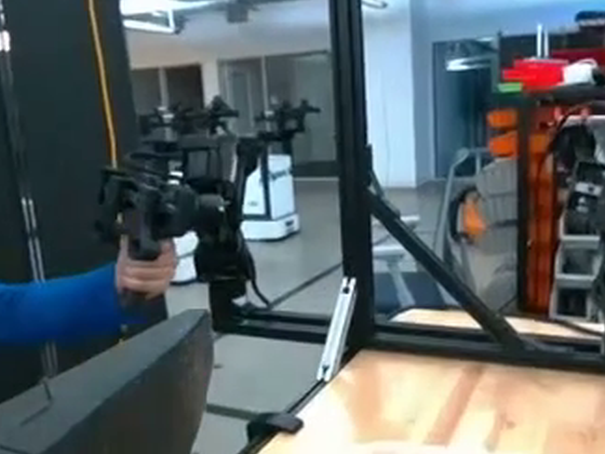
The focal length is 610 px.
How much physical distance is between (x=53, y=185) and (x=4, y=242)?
0.285m

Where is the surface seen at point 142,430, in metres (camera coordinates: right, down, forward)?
(-0.021, 0.027, 0.082)

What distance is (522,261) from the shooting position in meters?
2.526

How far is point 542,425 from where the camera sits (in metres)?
0.626

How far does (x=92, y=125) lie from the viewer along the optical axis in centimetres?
254.4

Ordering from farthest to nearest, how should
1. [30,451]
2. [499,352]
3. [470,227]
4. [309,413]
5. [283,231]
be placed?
[283,231] → [470,227] → [499,352] → [309,413] → [30,451]

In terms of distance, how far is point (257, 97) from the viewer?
497.1cm

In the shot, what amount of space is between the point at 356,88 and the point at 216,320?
435mm

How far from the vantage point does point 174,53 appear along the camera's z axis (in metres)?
5.121

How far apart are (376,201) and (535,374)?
0.306 meters

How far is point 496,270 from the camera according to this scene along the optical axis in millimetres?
2820

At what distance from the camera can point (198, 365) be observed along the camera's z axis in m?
0.100

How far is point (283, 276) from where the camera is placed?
3.852m

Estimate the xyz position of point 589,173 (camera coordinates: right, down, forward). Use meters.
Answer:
(0.282, -0.052, 0.568)

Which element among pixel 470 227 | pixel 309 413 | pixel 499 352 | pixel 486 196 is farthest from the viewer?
pixel 470 227

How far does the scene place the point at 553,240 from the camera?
2438 millimetres

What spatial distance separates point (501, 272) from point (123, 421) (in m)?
2.890

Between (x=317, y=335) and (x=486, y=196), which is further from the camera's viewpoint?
(x=486, y=196)

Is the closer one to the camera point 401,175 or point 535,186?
point 535,186

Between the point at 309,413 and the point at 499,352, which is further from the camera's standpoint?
the point at 499,352

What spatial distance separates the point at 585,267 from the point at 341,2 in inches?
71.57

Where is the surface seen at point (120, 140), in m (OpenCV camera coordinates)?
(-0.771, -0.369, 2.665)

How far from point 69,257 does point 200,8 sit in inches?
124.10
